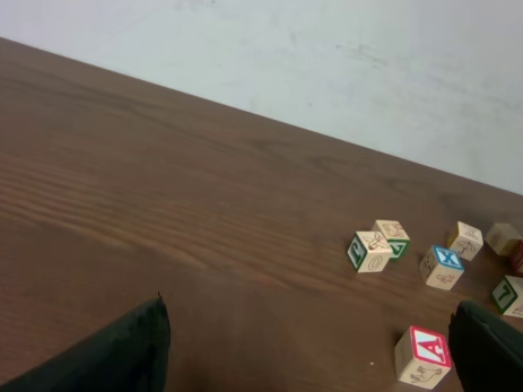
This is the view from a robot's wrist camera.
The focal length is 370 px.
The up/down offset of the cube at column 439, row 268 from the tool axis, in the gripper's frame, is 16 centimeters down.
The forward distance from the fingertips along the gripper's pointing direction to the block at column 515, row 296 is 21 centimeters.
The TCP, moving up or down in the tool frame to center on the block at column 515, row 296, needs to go 18 centimeters down.
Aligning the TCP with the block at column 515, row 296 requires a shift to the right.
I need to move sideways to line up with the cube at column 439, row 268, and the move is 13 centimeters to the right.
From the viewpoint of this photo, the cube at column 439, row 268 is 37 centimeters away.
